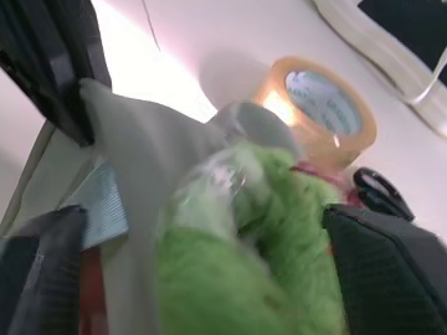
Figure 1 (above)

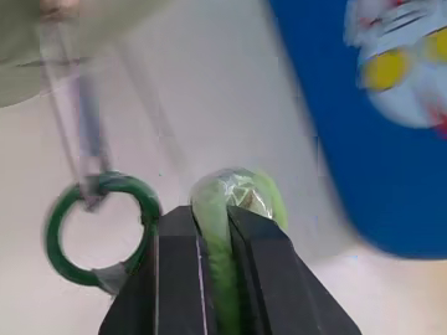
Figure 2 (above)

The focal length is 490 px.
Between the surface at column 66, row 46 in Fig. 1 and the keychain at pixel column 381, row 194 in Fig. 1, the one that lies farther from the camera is the keychain at pixel column 381, row 194 in Fig. 1.
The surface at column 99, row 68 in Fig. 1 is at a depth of sixteen centimetres.
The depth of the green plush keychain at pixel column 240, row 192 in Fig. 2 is ten centimetres.
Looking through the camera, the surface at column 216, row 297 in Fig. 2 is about seven centimetres away.
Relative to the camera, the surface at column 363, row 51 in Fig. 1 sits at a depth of sixty-two centimetres.
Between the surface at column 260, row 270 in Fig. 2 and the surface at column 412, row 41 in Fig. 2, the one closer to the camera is the surface at column 260, row 270 in Fig. 2.
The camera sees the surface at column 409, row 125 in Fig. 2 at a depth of twenty-nine centimetres.
